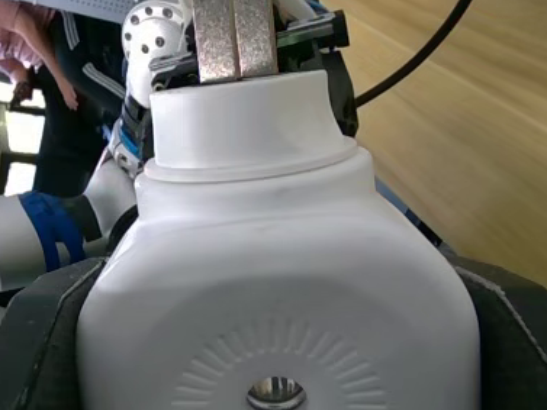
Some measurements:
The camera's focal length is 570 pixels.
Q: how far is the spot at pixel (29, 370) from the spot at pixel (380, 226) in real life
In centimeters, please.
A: It comes to 4.6 centimeters.
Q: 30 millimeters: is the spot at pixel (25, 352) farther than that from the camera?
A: Yep
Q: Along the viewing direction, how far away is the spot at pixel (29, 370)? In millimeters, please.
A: I'd say 62 millimeters.
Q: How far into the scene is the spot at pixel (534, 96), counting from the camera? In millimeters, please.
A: I'd say 402 millimeters.
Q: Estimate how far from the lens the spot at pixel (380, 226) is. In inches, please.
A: Roughly 2.9 inches.
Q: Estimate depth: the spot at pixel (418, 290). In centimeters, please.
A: Maybe 7.4 centimeters.
